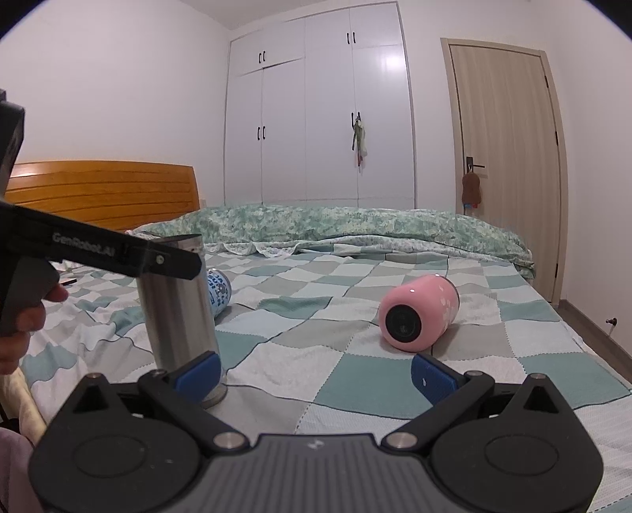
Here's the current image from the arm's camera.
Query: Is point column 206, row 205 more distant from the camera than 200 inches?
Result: Nope
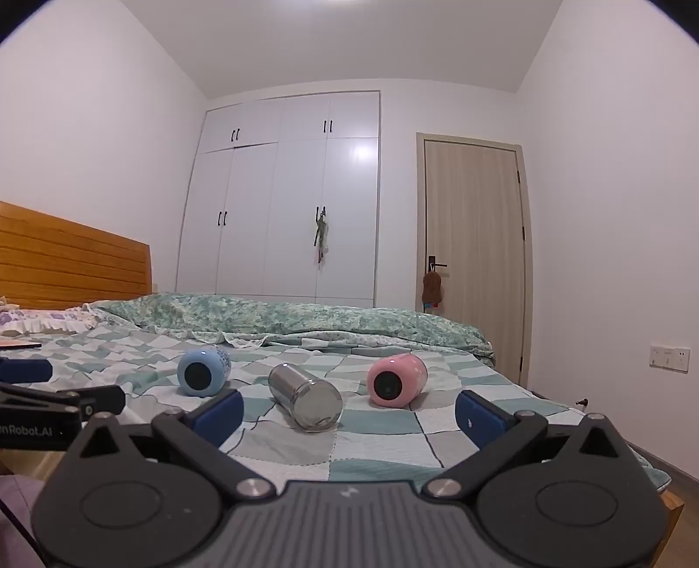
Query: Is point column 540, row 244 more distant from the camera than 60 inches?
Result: Yep
